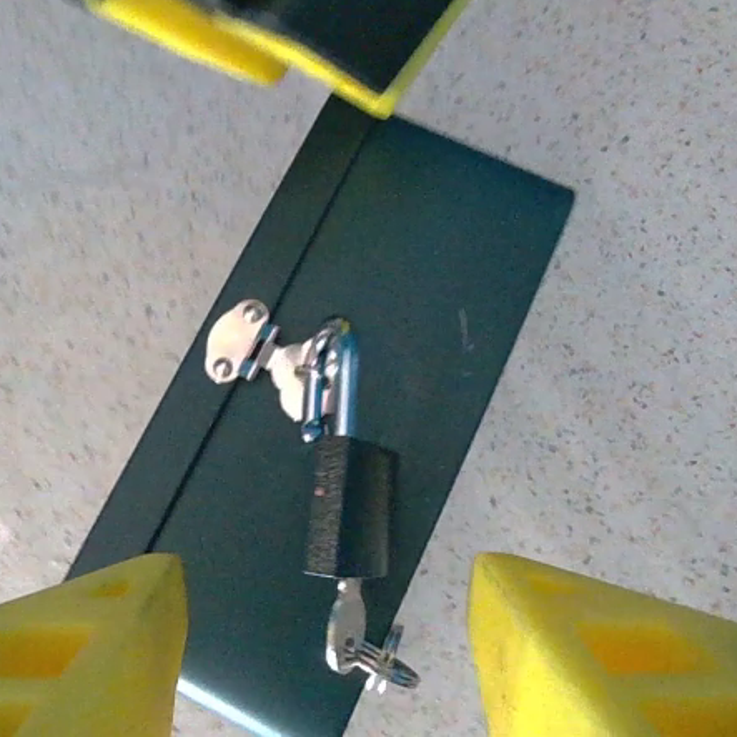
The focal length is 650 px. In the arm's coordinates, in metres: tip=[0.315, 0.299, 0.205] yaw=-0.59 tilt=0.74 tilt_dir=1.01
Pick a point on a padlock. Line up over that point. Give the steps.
Padlock: at (350, 509)
Spot straight below the gripper: (331, 569)
Error right in the image ~ 0.004 m
Error up in the image ~ 0.012 m
Image right, in the arm's axes = (cos(yaw), sin(yaw)) = (cos(-0.59), sin(-0.59)) = (0.831, -0.556)
Image up, in the arm's axes = (-sin(yaw), cos(yaw)) = (0.556, 0.831)
Move = error right * image right + error up * image up = 0.004 * (0.831, -0.556) + 0.012 * (0.556, 0.831) = (0.010, 0.008) m
New position = tip + move = (0.315, 0.299) + (0.010, 0.008) = (0.325, 0.307) m
Distance to move = sqrt(0.010**2 + 0.008**2) = 0.013 m
Lined up to begin with (within 0.02 m)? 0.013 < 0.02, so yes
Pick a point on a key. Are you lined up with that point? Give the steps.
Key: at (356, 629)
Spot straight below the gripper: (331, 569)
Error right in the image ~ 0.005 m
Error up in the image ~ -0.012 m
Image right, in the arm's axes = (cos(yaw), sin(yaw)) = (cos(-0.59), sin(-0.59)) = (0.831, -0.556)
Image up, in the arm's axes = (-sin(yaw), cos(yaw)) = (0.556, 0.831)
Move = error right * image right + error up * image up = 0.005 * (0.831, -0.556) + (-0.012) * (0.556, 0.831) = (-0.003, -0.013) m
New position = tip + move = (0.315, 0.299) + (-0.003, -0.013) = (0.312, 0.286) m
Distance to move = sqrt((-0.003)**2 + (-0.013)**2) = 0.013 m
Lined up (within 0.02 m)? 0.013 < 0.02, so yes
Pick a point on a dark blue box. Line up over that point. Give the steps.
Dark blue box: at (448, 272)
Spot straight below the gripper: (331, 569)
Error right in the image ~ 0.031 m
Error up in the image ~ 0.074 m
Image right, in the arm's axes = (cos(yaw), sin(yaw)) = (cos(-0.59), sin(-0.59)) = (0.831, -0.556)
Image up, in the arm's axes = (-sin(yaw), cos(yaw)) = (0.556, 0.831)
Move = error right * image right + error up * image up = 0.031 * (0.831, -0.556) + 0.074 * (0.556, 0.831) = (0.067, 0.044) m
New position = tip + move = (0.315, 0.299) + (0.067, 0.044) = (0.382, 0.343) m
Distance to move = sqrt(0.067**2 + 0.044**2) = 0.080 m
Lined up to begin with (within 0.02 m)? 0.080 >= 0.02, so no
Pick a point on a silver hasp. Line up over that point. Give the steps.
Silver hasp: at (235, 343)
Spot straight below the gripper: (331, 569)
Error right in the image ~ -0.025 m
Error up in the image ~ 0.055 m
Image right, in the arm's axes = (cos(yaw), sin(yaw)) = (cos(-0.59), sin(-0.59)) = (0.831, -0.556)
Image up, in the arm's axes = (-sin(yaw), cos(yaw)) = (0.556, 0.831)
Move = error right * image right + error up * image up = -0.025 * (0.831, -0.556) + 0.055 * (0.556, 0.831) = (0.010, 0.060) m
New position = tip + move = (0.315, 0.299) + (0.010, 0.060) = (0.325, 0.359) m
Distance to move = sqrt(0.010**2 + 0.060**2) = 0.061 m
Lined up to begin with (within 0.02 m)? 0.061 >= 0.02, so no
